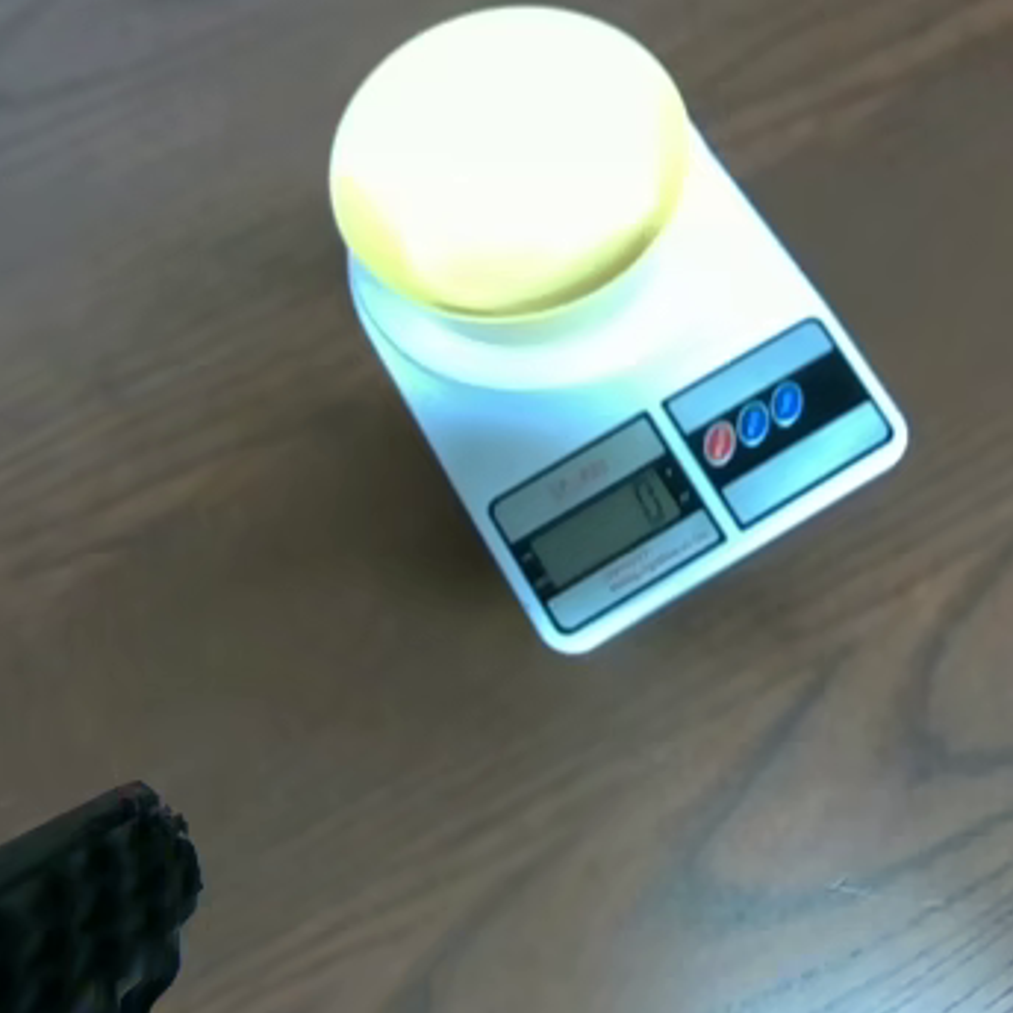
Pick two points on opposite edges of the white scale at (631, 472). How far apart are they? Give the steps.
Real size ≈ 15.2 cm
Edge pixels: (445, 470), (794, 262)
Size in pixels = √((794 - 445)² + (470 - 262)²) = 406 px
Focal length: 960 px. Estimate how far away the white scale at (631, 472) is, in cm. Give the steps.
Distance from the camera = focal length × real size / size in pixels = 960 × 15.2 / 406 = 35.9 cm
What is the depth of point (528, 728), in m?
0.339
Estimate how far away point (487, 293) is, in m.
0.344
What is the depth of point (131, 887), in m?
0.087
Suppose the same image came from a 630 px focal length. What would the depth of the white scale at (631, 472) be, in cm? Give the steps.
Distance from the camera = focal length × real size / size in pixels = 630 × 15.2 / 406 = 23.6 cm
